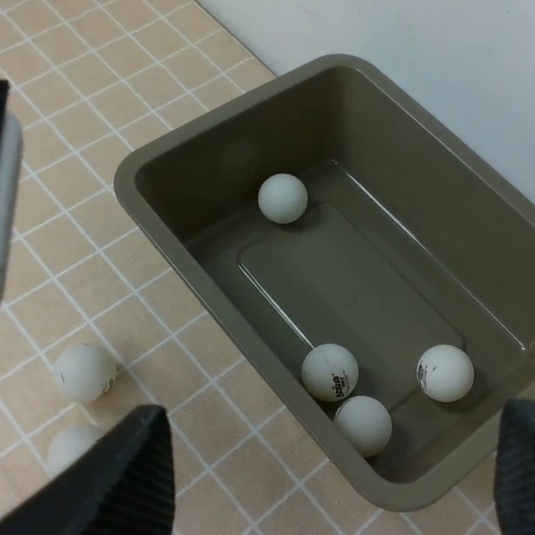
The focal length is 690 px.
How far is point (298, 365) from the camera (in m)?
0.506
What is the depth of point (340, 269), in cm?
55.3
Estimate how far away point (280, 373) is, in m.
0.407
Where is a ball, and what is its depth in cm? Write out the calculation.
Position in the image: (443, 371)
Edges: (424, 352), (465, 393)
Size in the image = √((465 - 424)² + (393 - 352)²) = 58 px
Real size ≈ 3.9 cm
Depth = focal length × real size / size in the image = 690 × 3.9 / 58 = 46.4 cm
